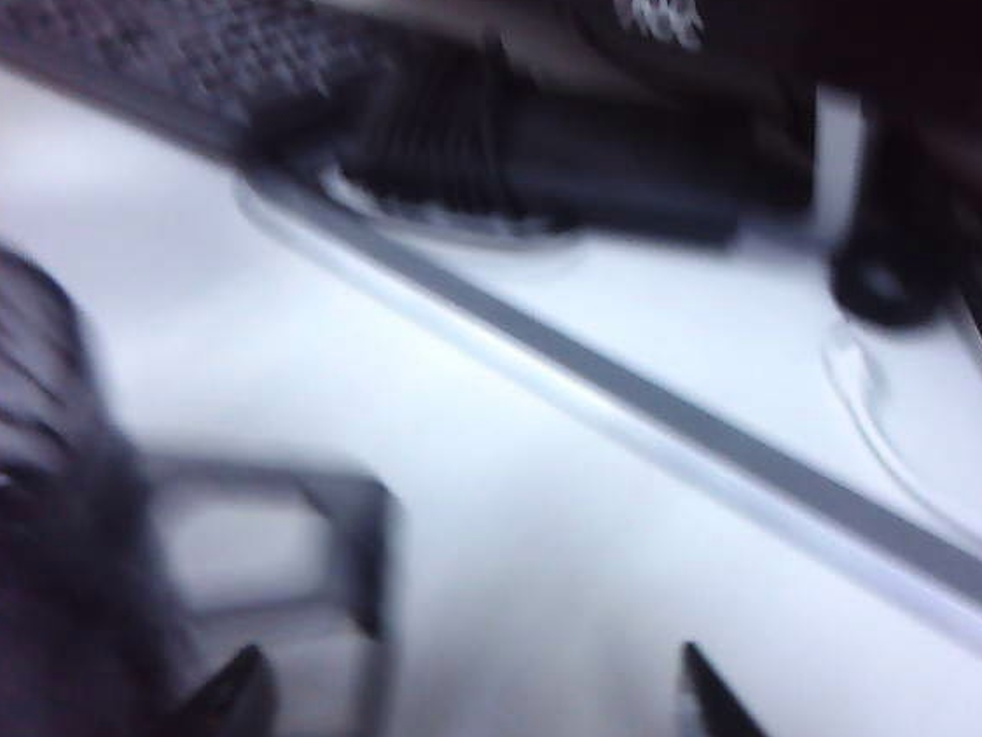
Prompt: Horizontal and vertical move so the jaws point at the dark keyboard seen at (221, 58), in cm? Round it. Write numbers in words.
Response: Left thirteen centimetres / up one centimetre.

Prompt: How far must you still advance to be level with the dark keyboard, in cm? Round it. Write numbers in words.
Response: Twenty-seven centimetres.

